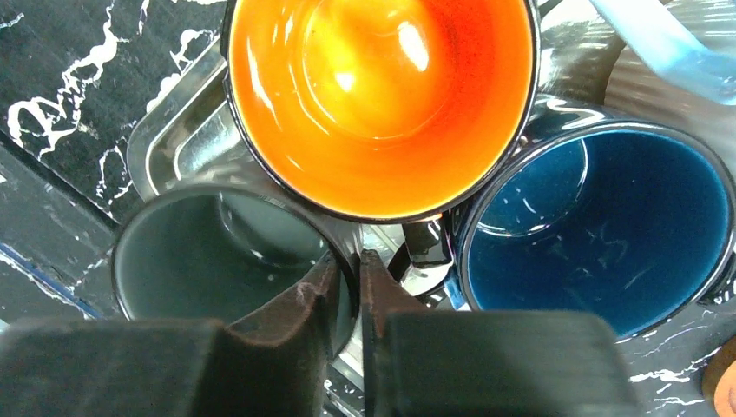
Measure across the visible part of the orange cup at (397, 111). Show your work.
Real span ~ 8.4 cm
Edge pixels: (233, 111), (528, 111)
Span in pixels = 528 - 233 = 295 px
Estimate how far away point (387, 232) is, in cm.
21.9
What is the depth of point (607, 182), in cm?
17.4
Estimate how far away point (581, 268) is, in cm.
16.8
